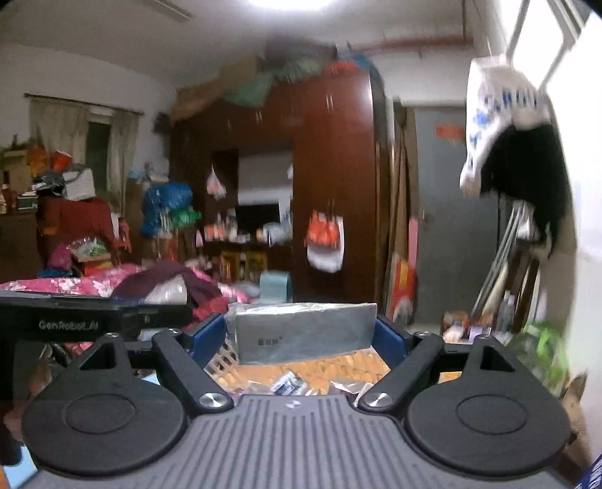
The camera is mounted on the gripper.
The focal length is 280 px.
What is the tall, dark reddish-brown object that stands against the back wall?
It is a large wooden wardrobe.
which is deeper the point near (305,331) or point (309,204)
point (309,204)
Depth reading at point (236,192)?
roughly 3.52 m
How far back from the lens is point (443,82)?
roughly 2.20 m
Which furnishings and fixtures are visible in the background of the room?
Bed, wardrobe, curtains, door, ceiling light
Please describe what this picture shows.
A gripper holds a silvery-white rectangular packet above a woven basket in a cluttered room with a bed, a large wooden wardrobe and a grey door.
